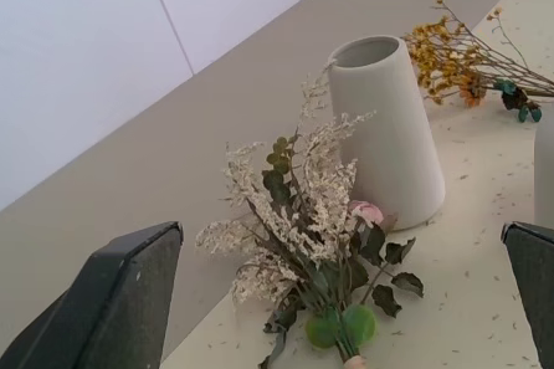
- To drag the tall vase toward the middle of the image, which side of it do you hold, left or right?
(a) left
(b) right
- (a)
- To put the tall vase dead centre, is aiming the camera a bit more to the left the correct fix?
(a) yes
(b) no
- (b)
